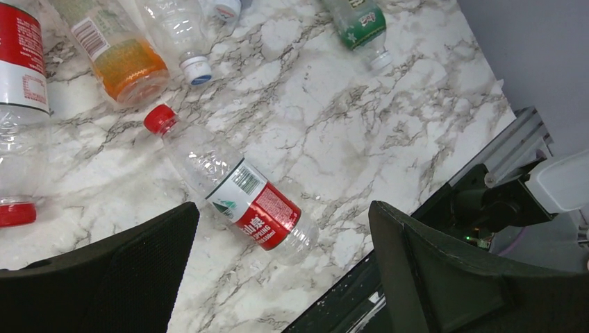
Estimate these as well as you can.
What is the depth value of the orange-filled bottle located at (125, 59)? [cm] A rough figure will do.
28 cm

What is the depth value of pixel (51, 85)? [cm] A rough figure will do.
31 cm

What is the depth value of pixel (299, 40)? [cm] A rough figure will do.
43 cm

